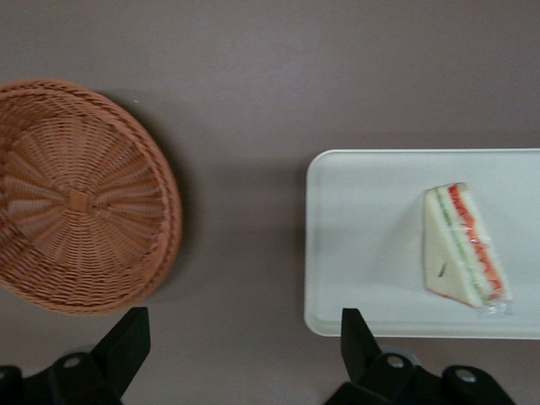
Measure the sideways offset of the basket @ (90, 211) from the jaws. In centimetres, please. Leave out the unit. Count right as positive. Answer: -22.7
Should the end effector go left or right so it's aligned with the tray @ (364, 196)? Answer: right
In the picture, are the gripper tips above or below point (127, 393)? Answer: above
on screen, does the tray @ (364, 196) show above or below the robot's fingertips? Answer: above
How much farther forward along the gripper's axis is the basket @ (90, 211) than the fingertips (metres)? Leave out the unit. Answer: 0.273
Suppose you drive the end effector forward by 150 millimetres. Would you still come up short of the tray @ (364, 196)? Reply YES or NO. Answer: YES
